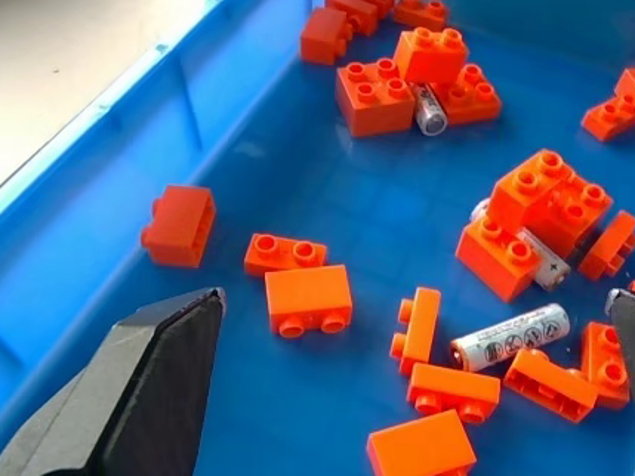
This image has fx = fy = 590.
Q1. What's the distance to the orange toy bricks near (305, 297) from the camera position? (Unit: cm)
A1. Approximately 21 centimetres

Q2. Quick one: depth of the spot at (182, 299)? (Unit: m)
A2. Approximately 0.09 metres

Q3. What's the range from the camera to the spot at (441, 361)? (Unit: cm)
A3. Approximately 21 centimetres

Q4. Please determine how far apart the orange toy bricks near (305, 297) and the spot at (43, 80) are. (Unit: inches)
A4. Approximately 7 inches

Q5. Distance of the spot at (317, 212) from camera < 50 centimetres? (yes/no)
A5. Yes

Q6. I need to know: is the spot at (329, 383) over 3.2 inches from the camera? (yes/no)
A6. Yes

